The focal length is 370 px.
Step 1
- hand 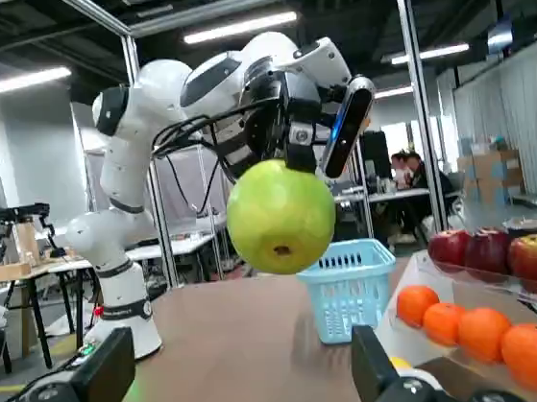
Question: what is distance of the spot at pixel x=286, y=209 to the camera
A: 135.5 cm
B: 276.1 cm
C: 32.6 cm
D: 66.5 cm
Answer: C

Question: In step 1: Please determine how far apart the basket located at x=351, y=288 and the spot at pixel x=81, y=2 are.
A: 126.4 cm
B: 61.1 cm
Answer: A

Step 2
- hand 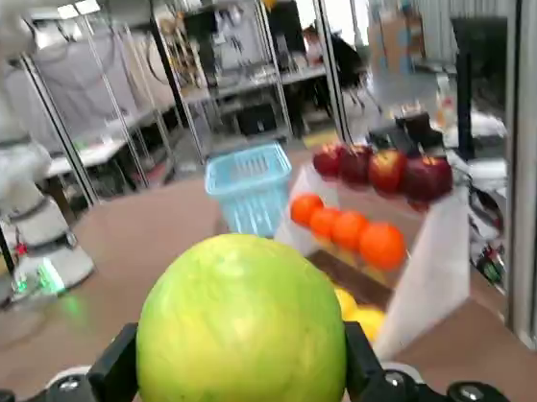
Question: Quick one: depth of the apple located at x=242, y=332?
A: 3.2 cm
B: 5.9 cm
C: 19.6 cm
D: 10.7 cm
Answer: D

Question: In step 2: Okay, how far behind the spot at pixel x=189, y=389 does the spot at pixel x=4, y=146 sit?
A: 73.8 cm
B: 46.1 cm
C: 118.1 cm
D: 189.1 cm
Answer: A

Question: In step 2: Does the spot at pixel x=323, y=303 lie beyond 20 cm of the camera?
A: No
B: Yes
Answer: A

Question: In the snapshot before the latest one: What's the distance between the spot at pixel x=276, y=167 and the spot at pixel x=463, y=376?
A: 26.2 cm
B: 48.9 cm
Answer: B

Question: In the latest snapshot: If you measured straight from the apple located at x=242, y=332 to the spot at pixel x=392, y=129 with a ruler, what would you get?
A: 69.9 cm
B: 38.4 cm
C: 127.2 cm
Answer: C

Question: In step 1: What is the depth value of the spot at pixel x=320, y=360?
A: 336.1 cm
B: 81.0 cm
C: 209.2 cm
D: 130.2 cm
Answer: B

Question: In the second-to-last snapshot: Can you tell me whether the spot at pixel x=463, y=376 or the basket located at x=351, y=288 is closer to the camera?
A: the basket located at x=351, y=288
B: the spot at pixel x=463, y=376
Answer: B

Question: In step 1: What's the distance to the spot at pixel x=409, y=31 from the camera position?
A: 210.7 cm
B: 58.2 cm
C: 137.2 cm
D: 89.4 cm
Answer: C

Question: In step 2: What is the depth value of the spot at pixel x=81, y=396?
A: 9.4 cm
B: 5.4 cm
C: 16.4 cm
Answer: A

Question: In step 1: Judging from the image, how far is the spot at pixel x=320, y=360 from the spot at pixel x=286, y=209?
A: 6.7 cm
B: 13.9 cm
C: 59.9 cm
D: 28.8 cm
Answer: C

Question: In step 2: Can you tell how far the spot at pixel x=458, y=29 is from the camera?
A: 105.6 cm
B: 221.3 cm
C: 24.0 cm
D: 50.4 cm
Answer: A

